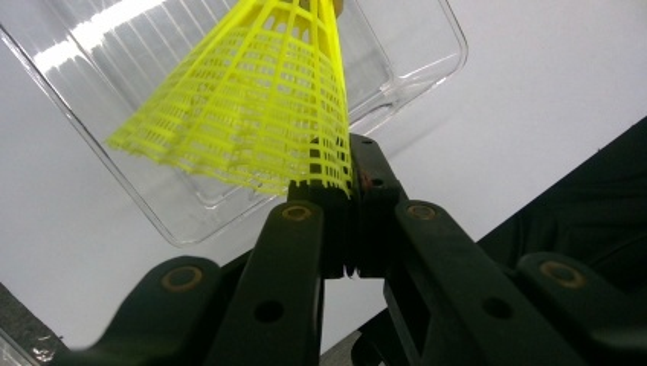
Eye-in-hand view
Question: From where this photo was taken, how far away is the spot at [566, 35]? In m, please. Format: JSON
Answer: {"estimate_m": 0.248}

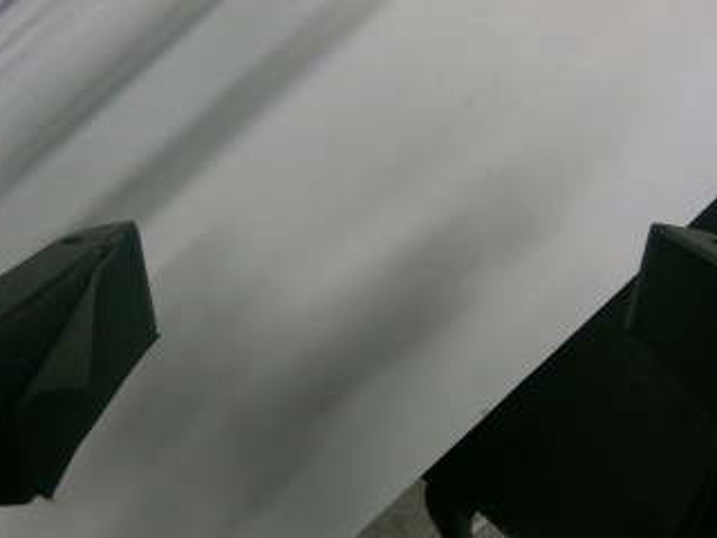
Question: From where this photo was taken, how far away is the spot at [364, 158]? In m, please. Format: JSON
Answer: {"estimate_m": 0.112}

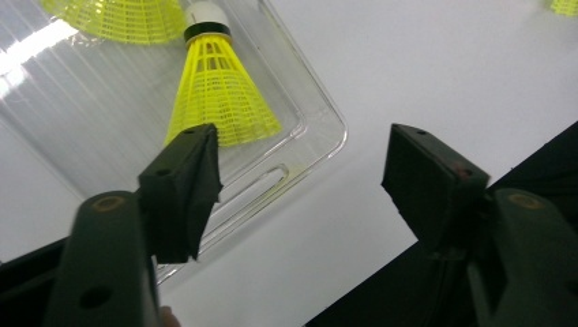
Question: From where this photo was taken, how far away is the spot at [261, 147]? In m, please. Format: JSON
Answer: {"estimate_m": 0.209}

